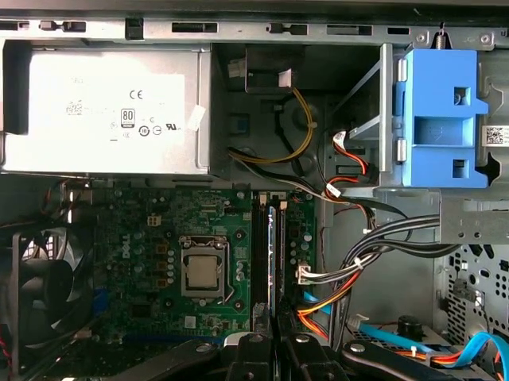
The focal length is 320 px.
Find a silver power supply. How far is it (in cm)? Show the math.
Location: (103, 112)
Endpoints: (114, 172), (117, 47)
Size in the image = sqrt((117 - 114)^2 + (172 - 47)^2) = 125 px
Real size ≈ 7.8 cm
Depth = focal length * real size / size in the image = 320 * 7.8 / 125 = 20.0 cm
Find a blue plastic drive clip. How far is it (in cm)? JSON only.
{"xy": [442, 118], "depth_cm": 18.4}
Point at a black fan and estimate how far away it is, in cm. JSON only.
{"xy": [44, 297], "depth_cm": 22.7}
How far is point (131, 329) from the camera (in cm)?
33.8
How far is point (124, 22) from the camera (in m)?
0.185
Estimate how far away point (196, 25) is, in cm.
18.6
